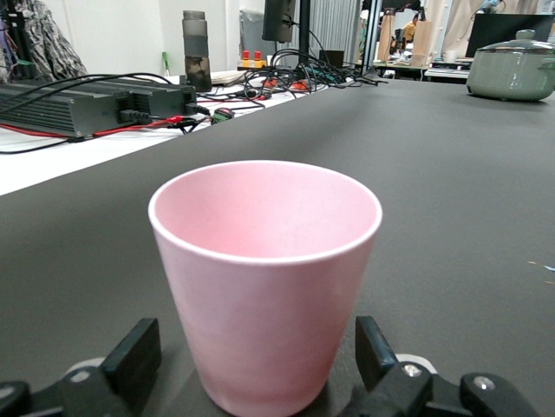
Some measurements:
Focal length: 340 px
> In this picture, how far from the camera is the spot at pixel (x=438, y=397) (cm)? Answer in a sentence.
The camera sees the spot at pixel (x=438, y=397) at a depth of 10.0 centimeters.
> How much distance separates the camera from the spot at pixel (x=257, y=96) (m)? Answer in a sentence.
The estimated depth of the spot at pixel (x=257, y=96) from the camera is 0.913 meters.
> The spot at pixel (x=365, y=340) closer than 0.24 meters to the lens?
Yes.
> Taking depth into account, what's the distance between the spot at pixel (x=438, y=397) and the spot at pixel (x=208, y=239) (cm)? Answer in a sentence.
The 3D distance between the spot at pixel (x=438, y=397) and the spot at pixel (x=208, y=239) comes to 9.6 centimeters.
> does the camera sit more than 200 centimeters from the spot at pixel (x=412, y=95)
No.
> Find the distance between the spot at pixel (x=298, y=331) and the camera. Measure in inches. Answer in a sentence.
Measured from the camera, the spot at pixel (x=298, y=331) is 3.9 inches away.
